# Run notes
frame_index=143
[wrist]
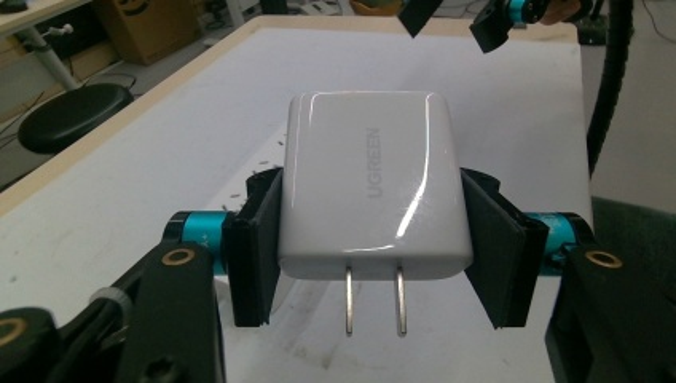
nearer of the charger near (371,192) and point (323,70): the charger near (371,192)
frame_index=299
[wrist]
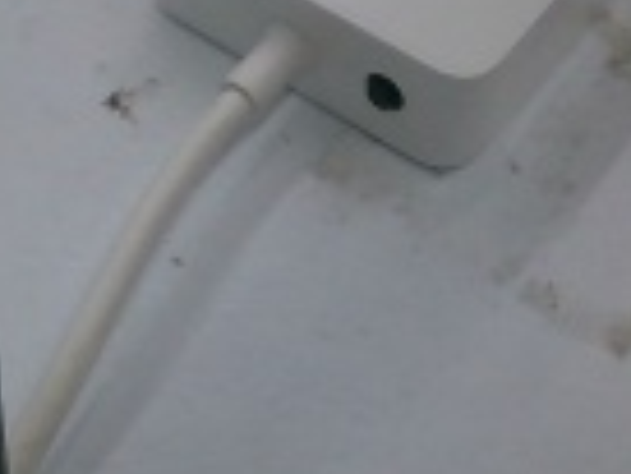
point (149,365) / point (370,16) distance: 8.1 centimeters
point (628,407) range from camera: 19.2 centimeters
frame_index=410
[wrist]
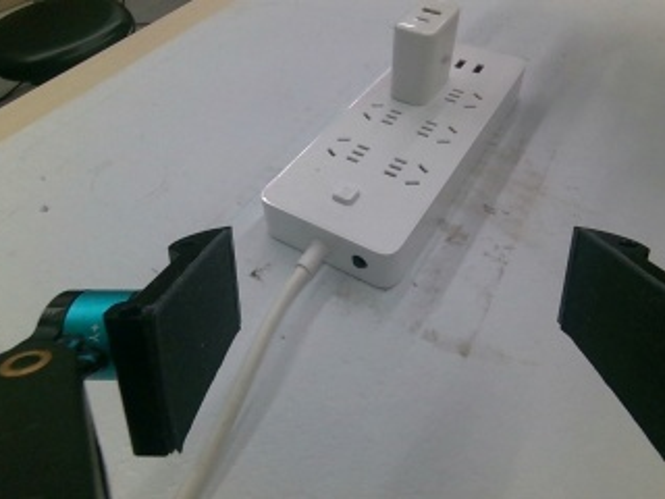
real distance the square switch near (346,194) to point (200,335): 16.8 centimeters
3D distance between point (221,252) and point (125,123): 30.8 centimeters
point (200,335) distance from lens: 8.9 centimeters
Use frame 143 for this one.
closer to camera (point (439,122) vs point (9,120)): point (439,122)
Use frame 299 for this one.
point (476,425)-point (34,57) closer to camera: point (476,425)
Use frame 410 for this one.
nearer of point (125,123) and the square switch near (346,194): the square switch near (346,194)
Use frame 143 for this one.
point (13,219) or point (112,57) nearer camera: point (13,219)
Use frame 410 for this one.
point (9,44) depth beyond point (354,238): 75.2 centimeters
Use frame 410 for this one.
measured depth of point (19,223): 29.5 centimeters
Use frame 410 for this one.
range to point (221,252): 9.8 centimeters
